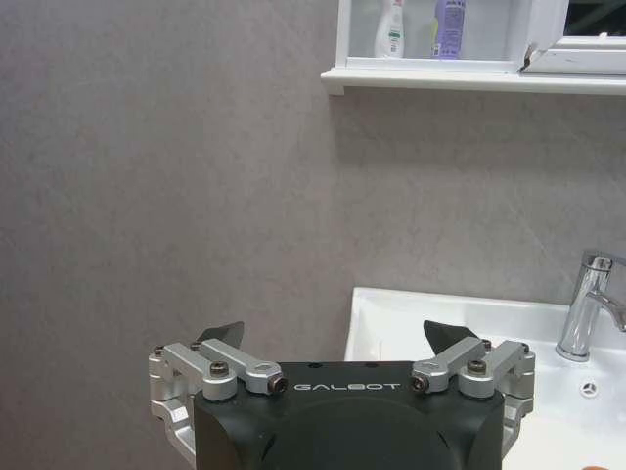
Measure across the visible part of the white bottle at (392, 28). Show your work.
Real span ≈ 4.0 cm
Endpoints: (378, 28), (403, 28)
Apparent span = 403 - 378 = 25 px
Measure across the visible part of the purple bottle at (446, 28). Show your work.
Real span ≈ 4.1 cm
Endpoints: (435, 28), (462, 30)
Apparent span = sqrt((462 - 435)^2 + (30 - 28)^2) = 27 px
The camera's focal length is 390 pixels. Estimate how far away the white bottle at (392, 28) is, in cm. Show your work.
Distance = focal length * real span / apparent span = 390 * 4.0 / 25 = 62.4 cm
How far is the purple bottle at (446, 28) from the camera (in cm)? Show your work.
Distance = focal length * real span / apparent span = 390 * 4.1 / 27 = 59.2 cm
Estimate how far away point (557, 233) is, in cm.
70.1
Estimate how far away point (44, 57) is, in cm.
75.1
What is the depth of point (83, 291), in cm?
85.6
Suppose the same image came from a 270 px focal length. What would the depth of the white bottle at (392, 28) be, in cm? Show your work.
Distance = focal length * real span / apparent span = 270 * 4.0 / 25 = 43.2 cm
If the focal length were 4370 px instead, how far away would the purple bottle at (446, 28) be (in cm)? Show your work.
Distance = focal length * real span / apparent span = 4370 * 4.1 / 27 = 663.6 cm
